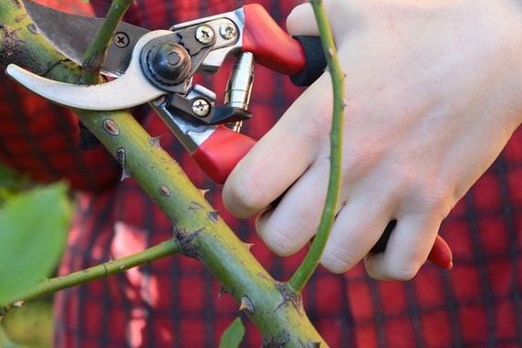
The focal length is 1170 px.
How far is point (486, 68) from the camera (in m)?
0.447
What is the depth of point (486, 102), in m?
0.447
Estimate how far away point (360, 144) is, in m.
0.445
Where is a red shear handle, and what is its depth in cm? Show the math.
Location: (241, 144)
Edge pixels: (201, 144), (451, 261)
Apparent size = sqrt((451 - 201)^2 + (261 - 144)^2) = 276 px
Physical size ≈ 11.0 cm
Depth = focal length * physical size / apparent size = 1170 * 11.0 / 276 = 46.6 cm
